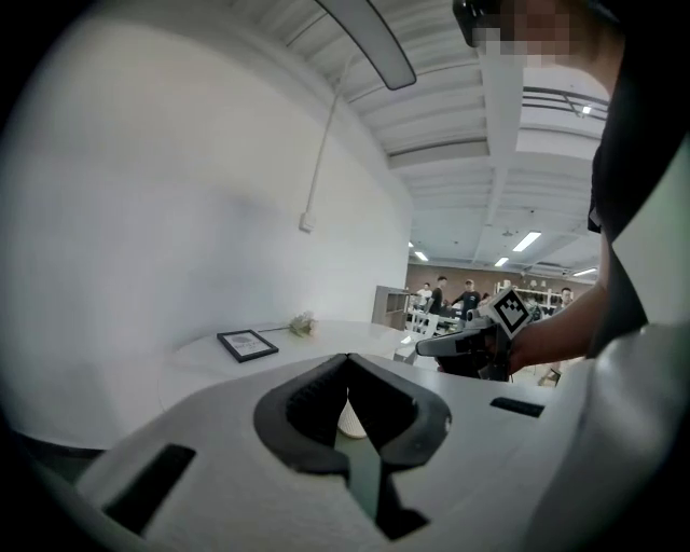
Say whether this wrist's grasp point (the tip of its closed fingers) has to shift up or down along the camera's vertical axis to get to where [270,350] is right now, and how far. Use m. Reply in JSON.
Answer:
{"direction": "down", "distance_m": 0.219}

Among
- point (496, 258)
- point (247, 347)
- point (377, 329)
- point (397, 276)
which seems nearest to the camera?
point (247, 347)

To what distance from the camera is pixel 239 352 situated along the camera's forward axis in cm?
45.5

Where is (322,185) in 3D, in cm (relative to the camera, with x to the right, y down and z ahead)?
(-16.1, -60.2, 101.2)

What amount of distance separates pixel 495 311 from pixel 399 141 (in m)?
2.14

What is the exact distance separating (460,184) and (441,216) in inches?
47.13

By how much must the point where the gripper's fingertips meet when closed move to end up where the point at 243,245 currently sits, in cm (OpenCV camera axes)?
(-48.1, -19.0, 55.5)

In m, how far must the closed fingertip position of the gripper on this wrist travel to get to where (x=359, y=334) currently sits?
0.88

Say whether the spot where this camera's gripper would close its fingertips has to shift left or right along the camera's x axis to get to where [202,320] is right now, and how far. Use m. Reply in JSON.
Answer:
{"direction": "left", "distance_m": 0.615}

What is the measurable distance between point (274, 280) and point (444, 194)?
2951 millimetres

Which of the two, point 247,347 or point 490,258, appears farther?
point 490,258

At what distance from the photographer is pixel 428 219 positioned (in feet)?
11.42

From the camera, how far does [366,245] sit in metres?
1.51

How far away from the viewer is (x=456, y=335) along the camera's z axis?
22.1 cm

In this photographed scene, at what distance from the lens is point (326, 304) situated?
1.14 metres

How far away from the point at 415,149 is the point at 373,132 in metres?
0.56

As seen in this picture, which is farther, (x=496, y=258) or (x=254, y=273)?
(x=496, y=258)

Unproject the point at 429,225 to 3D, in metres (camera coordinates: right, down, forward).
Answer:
(2.126, -1.265, 3.823)

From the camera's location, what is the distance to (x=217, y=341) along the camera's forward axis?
49.4cm

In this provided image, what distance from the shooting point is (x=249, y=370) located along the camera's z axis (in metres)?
0.40

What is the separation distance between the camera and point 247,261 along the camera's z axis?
69.0 centimetres

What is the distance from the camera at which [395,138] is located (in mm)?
1506

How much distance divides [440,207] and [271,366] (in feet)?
11.66

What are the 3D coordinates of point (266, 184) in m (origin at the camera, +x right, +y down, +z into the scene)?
(-0.404, -0.457, 0.714)

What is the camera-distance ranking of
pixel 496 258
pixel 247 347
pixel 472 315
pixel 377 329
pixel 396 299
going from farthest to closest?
1. pixel 496 258
2. pixel 396 299
3. pixel 377 329
4. pixel 247 347
5. pixel 472 315

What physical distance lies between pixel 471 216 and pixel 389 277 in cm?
247.9
